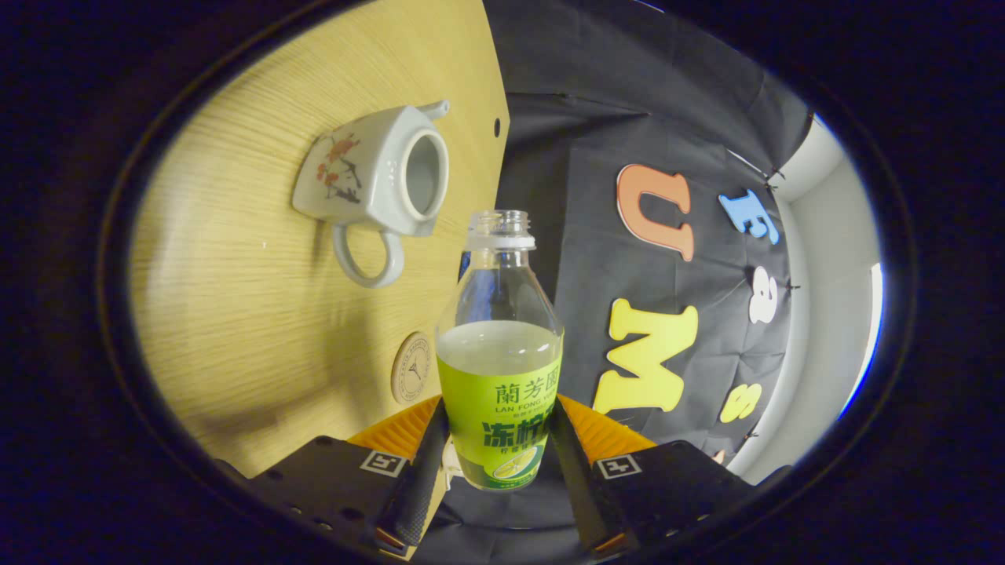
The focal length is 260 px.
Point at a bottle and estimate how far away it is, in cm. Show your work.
Position in the image: (500, 332)
Edges: (437, 351), (561, 351)
Span in the image = 561 − 437 = 124 px
Actual span ≈ 5.5 cm
Distance from the camera = focal length × actual span / span in the image = 260 × 5.5 / 124 = 11.5 cm
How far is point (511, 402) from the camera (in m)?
0.106
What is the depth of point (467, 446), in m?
0.122
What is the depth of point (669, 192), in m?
0.557
